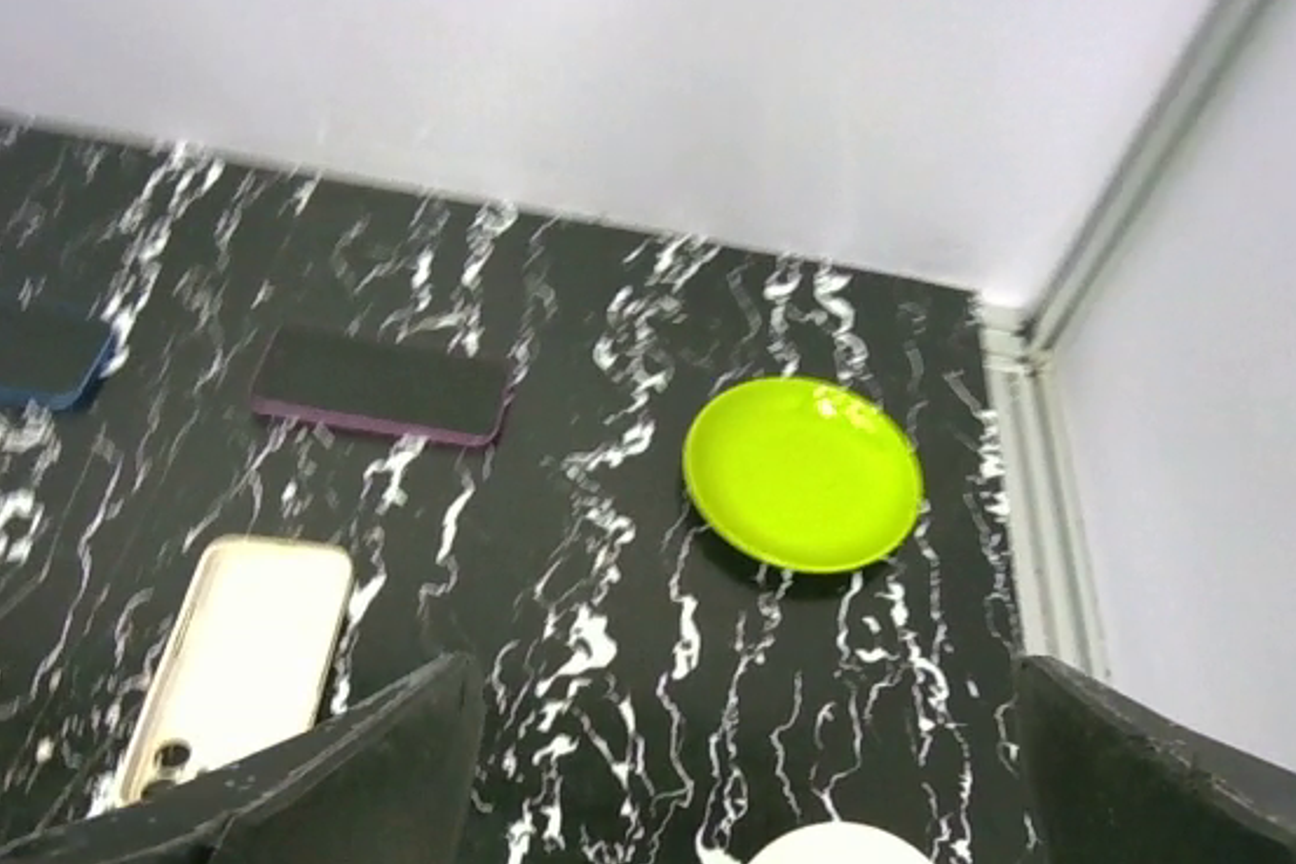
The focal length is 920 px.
Question: the lime plate near 802,474, width
A) 6.9 cm
B) 15.1 cm
Answer: B) 15.1 cm

Question: So how far is the blue phone near 52,347 from the lime plate near 802,474?
A) 96.0 cm
B) 45.5 cm
Answer: B) 45.5 cm

Question: How much distance separates the camera from the lime plate near 802,474?
A) 30.5 cm
B) 58.8 cm
Answer: B) 58.8 cm

